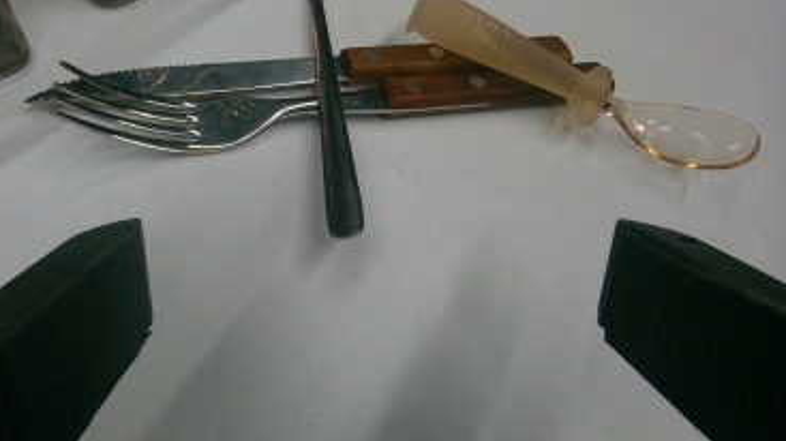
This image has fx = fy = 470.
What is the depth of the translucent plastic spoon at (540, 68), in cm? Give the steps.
True span ≈ 12.6 cm
Edge pixels: (414, 13), (749, 161)
Span in pixels = √((749 - 414)² + (161 - 13)²) = 366 px
Depth = focal length × true span / span in pixels = 470 × 12.6 / 366 = 16.2 cm
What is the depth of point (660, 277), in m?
0.073
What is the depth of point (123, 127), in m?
0.150
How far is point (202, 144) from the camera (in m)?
0.151
